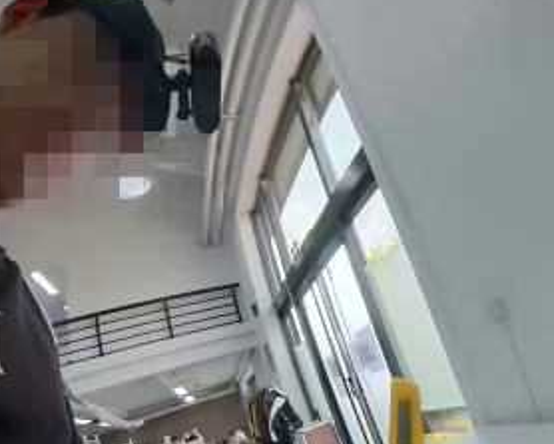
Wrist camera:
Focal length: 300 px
In this photo, of the point at (x=299, y=381) and the point at (x=252, y=341), the one closer to the camera is the point at (x=299, y=381).
Of the point at (x=279, y=172) and the point at (x=361, y=192), the camera is closer to the point at (x=361, y=192).
The real-world distance between the point at (x=453, y=152) and the point at (x=252, y=341) is approximately 4.76 m.
Straight-line distance, the point at (x=319, y=104) to the point at (x=266, y=94): 0.80 m.
Of the point at (x=266, y=94) and the point at (x=453, y=152), the one in front from the camera's view is the point at (x=453, y=152).
From the lens, the point at (x=319, y=104) is about 3.28 m away.
The straight-line distance between the point at (x=279, y=172) and the point at (x=361, y=192) is 2.26 m.
